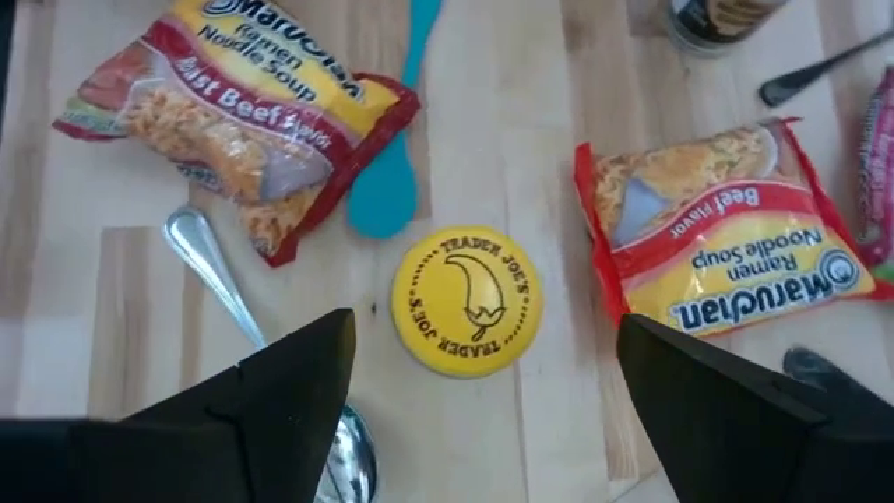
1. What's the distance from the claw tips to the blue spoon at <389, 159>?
The blue spoon at <389, 159> is 16.6 centimeters away.
